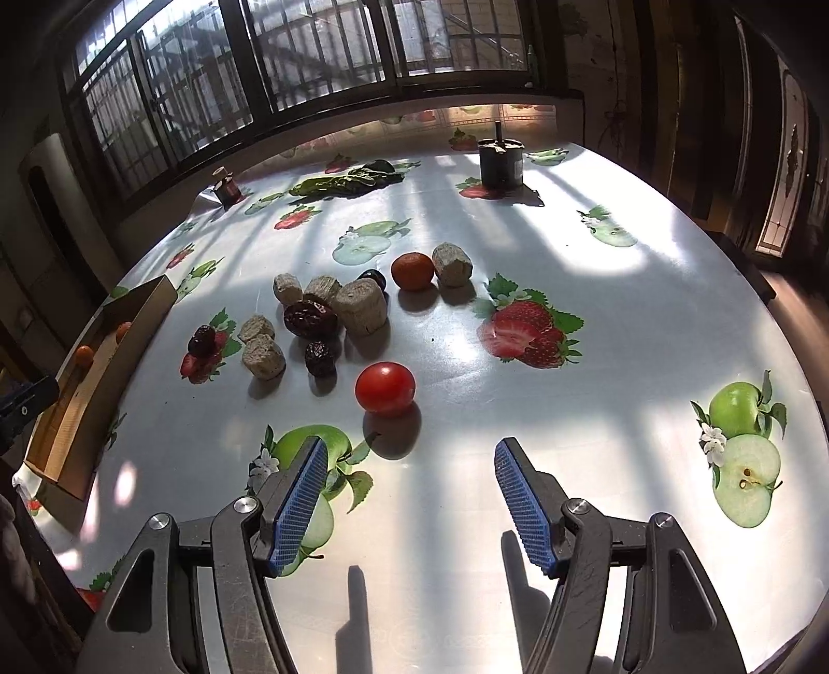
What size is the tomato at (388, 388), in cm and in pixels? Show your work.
Actual size ≈ 3.0 cm
Edge pixels: (356, 381), (413, 395)
Size in pixels = √((413 - 356)² + (395 - 381)²) = 59 px
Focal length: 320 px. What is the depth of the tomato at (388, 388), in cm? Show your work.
Distance from the camera = focal length · actual size / size in pixels = 320 · 3.0 / 59 = 16.3 cm
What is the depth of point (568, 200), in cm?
31.2
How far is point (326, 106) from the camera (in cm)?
103.0
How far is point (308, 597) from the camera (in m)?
0.114
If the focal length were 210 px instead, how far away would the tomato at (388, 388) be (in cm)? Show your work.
Distance from the camera = focal length · actual size / size in pixels = 210 · 3.0 / 59 = 10.7 cm
